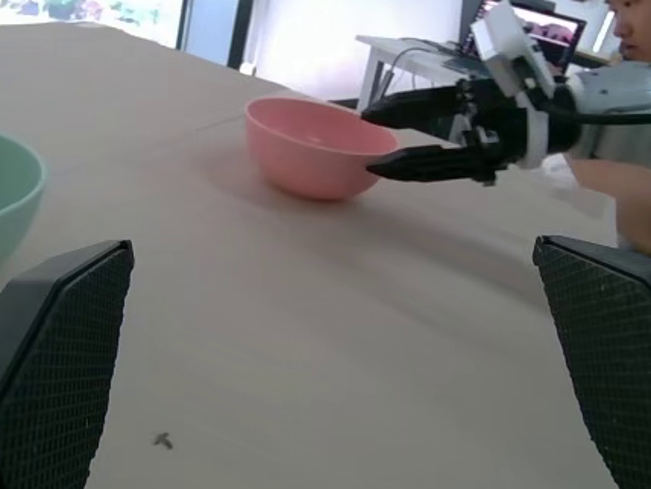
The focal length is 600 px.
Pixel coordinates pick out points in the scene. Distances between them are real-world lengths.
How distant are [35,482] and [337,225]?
1.270ft

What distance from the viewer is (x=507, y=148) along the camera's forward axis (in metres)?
0.406

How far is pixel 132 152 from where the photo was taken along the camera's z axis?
48.6cm

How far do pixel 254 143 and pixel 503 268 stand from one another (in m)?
0.206

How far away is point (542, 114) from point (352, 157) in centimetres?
12.9

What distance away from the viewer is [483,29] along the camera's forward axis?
39.9cm

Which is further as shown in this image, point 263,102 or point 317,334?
point 263,102

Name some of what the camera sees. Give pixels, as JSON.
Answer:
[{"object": "pink bowl", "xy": [311, 141]}]

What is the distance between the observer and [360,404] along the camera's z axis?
284 millimetres

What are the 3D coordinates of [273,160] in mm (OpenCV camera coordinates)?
(-39, -64, 449)

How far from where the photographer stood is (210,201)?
438 millimetres

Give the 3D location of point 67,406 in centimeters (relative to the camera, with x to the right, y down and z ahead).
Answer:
(-3.2, 2.0, 7.3)

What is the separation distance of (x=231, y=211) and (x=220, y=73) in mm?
460

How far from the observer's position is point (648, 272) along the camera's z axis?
0.261ft

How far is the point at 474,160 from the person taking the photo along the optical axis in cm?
41.5

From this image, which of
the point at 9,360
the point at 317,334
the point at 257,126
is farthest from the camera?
the point at 257,126

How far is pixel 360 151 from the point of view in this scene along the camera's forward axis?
52.4cm

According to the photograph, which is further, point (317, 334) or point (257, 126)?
point (257, 126)
